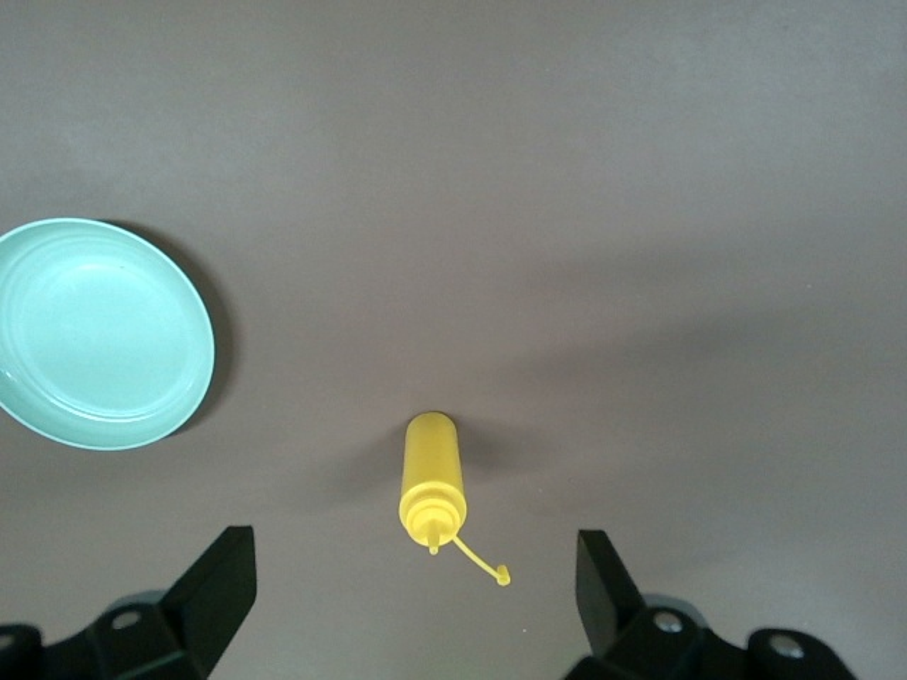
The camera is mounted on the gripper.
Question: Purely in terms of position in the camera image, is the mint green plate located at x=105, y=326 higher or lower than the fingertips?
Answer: Higher

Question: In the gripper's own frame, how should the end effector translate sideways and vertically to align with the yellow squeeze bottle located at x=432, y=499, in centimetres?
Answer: 0.4 centimetres left, then 7.4 centimetres down

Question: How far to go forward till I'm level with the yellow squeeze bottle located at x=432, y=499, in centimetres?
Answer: 21.0 centimetres

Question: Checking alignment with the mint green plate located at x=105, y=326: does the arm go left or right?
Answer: Left

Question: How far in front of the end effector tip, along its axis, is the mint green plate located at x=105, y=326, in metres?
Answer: 0.311 metres

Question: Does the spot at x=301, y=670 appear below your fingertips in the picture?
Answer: Yes

